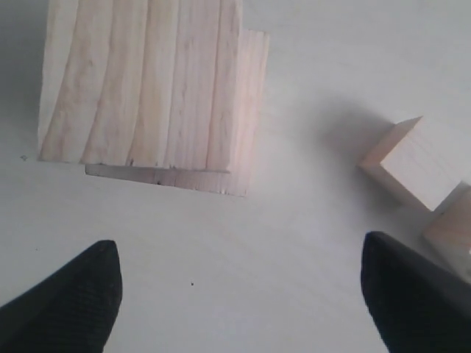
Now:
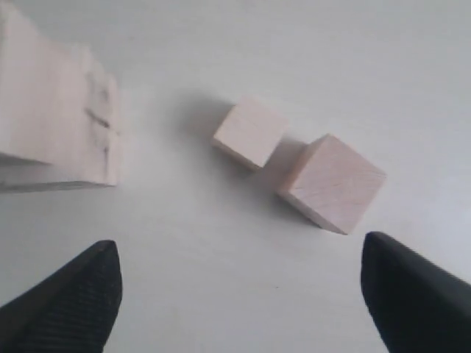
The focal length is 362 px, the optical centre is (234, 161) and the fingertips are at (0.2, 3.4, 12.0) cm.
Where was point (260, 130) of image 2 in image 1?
[437, 167]
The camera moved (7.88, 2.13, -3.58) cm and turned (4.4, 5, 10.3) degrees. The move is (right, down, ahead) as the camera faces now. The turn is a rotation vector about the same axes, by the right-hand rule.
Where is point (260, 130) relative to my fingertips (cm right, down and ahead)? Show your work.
Match in image 1: (437, 167)
Lens distortion: small
With the camera's turn undone = (437, 167) rotated by (-4.4, -5, -10.3) degrees = (398, 162)
Shift in x = 398 - 260 = 138 px
Pixels from centre = 398 - 234 = 164 px
Depth = (focal length * move right - pixels from centre * move ahead) / shift = (362 * 7.88 - 164 * (-3.58)) / 138 = (2852.56 - (-587.12)) / 138 = 3439.68 / 138 = 24.9 cm
Right of the camera = (x - centre x) * depth / focal length = (260 - 234) * 24.9 / 362 = 1.8 cm
Down from the camera = (y - centre y) * depth / focal length = (130 - 161) * 24.9 / 362 = -2.1 cm
From the fingertips = (right, down, depth) - fingertips = (1.8, -2.1, 24.9) - (0.2, 3.4, 12.0) = (1.6, -5.5, 12.9) cm
Between the fingers? no
